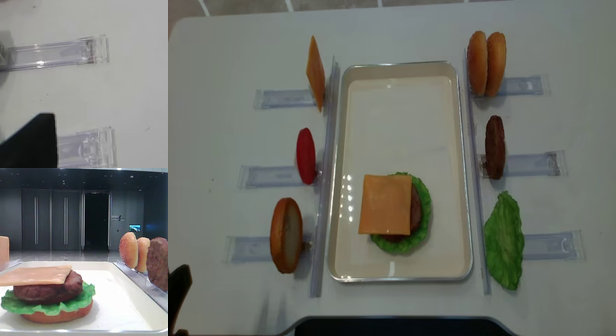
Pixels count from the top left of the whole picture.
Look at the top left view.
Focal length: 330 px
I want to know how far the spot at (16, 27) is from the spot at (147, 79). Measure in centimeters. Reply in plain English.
distance from the spot at (16, 27) to the spot at (147, 79) is roughly 18.7 cm
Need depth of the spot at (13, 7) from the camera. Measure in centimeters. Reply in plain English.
Relative to the camera, the spot at (13, 7) sits at a depth of 47.2 cm.
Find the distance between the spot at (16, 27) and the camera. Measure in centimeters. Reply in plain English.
Looking through the camera, the spot at (16, 27) is about 44.9 cm away.
